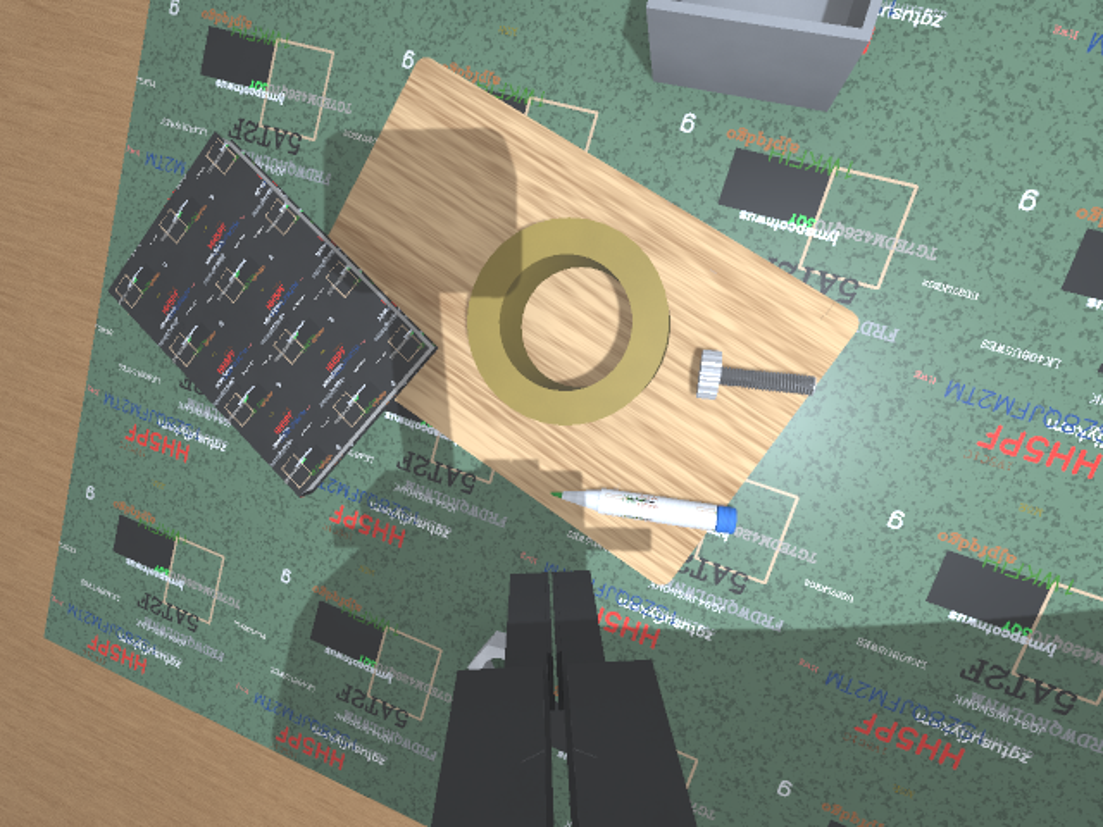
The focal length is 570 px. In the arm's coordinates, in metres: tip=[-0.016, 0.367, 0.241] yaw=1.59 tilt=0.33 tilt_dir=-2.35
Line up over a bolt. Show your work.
Bolt: pixel (747, 378)
Going straight down, the gripper lands at: (615, 478)
Gap right in the picture ≈ 0.080 m
Gap up in the picture ≈ 0.061 m
Picture right, in the arm's axes = (cos(yaw), sin(yaw)) = (cos(1.59), sin(1.59)) = (-0.019, 1.000)
Picture up, in the arm's axes = (-sin(yaw), cos(yaw)) = (-1.000, -0.019)
Move = gap right × picture right + gap up × picture up = 0.080 × (-0.019, 1.000) + 0.061 × (-1.000, -0.019) = (-0.063, 0.079) m
Goal = tip + move = (-0.016, 0.367) + (-0.063, 0.079) = (-0.079, 0.446) m
Distance to move = √((-0.063)² + 0.079²) = 0.101 m
Lined up before moving (within 0.02 m)? 0.101 ≥ 0.02, so no
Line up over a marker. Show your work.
Marker: pixel (655, 509)
Going straight down, the gripper lands at: (615, 478)
Gap right in the picture ≈ 0.026 m
Gap up in the picture ≈ -0.016 m
Picture right, in the arm's axes = (cos(yaw), sin(yaw)) = (cos(1.59), sin(1.59)) = (-0.019, 1.000)
Picture up, in the arm's axes = (-sin(yaw), cos(yaw)) = (-1.000, -0.019)
Move = gap right × picture right + gap up × picture up = 0.026 × (-0.019, 1.000) + (-0.016) × (-1.000, -0.019) = (0.016, 0.026) m
Goal = tip + move = (-0.016, 0.367) + (0.016, 0.026) = (0.000, 0.393) m
Distance to move = √(0.016² + 0.026²) = 0.031 m
Lined up before moving (within 0.02 m)? 0.031 ≥ 0.02, so no
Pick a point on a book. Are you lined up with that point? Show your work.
Book: pixel (269, 316)
Going straight down, the gripper lands at: (615, 478)
Gap right in the picture ≈ -0.233 m
Gap up in the picture ≈ 0.117 m
Picture right, in the arm's axes = (cos(yaw), sin(yaw)) = (cos(1.59), sin(1.59)) = (-0.019, 1.000)
Picture up, in the arm's axes = (-sin(yaw), cos(yaw)) = (-1.000, -0.019)
Move = gap right × picture right + gap up × picture up = -0.233 × (-0.019, 1.000) + 0.117 × (-1.000, -0.019) = (-0.113, -0.235) m
Goal = tip + move = (-0.016, 0.367) + (-0.113, -0.235) = (-0.129, 0.132) m
Distance to move = √((-0.113)² + (-0.235)²) = 0.261 m
Lined up (within 0.02 m)? 0.261 ≥ 0.02, so no
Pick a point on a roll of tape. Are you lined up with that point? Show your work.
Roll of tape: pixel (510, 300)
Going straight down, the gripper lands at: (615, 478)
Gap right in the picture ≈ -0.054 m
Gap up in the picture ≈ 0.114 m
Picture right, in the arm's axes = (cos(yaw), sin(yaw)) = (cos(1.59), sin(1.59)) = (-0.019, 1.000)
Picture up, in the arm's axes = (-sin(yaw), cos(yaw)) = (-1.000, -0.019)
Move = gap right × picture right + gap up × picture up = -0.054 × (-0.019, 1.000) + 0.114 × (-1.000, -0.019) = (-0.113, -0.056) m
Goal = tip + move = (-0.016, 0.367) + (-0.113, -0.056) = (-0.129, 0.311) m
Distance to move = √((-0.113)² + (-0.056)²) = 0.126 m
Lined up (within 0.02 m)? 0.126 ≥ 0.02, so no
